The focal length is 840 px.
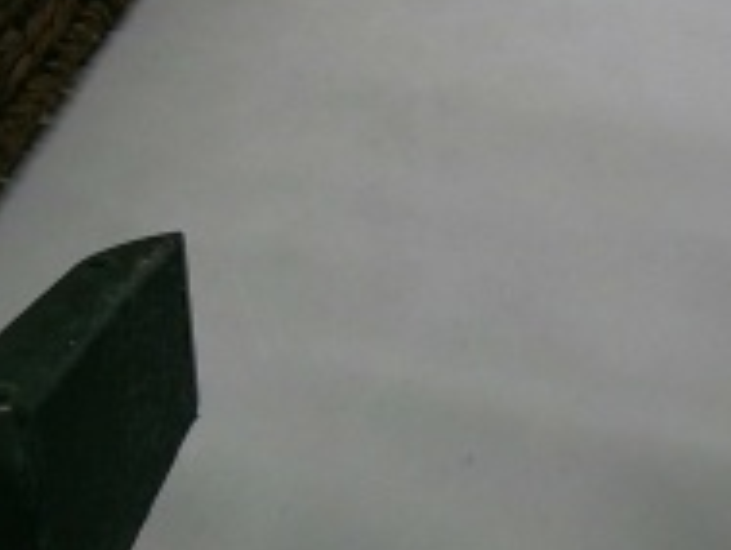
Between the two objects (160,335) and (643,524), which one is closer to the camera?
(160,335)

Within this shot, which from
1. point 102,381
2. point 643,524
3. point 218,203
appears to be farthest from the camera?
point 218,203

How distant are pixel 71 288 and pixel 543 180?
0.120m

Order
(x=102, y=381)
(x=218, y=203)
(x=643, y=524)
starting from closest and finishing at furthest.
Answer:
(x=102, y=381), (x=643, y=524), (x=218, y=203)

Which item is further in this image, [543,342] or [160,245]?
[543,342]

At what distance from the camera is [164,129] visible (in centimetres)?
19.4

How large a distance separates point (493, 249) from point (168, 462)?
0.095 m

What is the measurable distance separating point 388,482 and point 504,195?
0.216ft

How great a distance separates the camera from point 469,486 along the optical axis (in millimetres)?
145

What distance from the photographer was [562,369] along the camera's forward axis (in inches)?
6.11

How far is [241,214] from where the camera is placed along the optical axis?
180 mm

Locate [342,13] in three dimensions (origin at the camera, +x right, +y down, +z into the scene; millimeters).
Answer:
(-6, -67, 212)

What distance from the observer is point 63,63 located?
7.66 inches

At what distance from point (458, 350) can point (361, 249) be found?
3.0 centimetres

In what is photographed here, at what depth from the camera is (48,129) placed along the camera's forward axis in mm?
196

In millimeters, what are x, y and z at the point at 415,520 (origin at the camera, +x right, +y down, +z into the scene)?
(9, 41, 142)

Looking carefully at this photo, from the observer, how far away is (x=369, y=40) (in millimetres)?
206

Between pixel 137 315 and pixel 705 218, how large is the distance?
0.129 metres

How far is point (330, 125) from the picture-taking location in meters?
0.192

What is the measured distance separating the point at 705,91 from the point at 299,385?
0.116 metres

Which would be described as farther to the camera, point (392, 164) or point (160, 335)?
point (392, 164)

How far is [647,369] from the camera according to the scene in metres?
0.154

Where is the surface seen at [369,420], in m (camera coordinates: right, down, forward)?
(0.001, 0.026, 0.153)
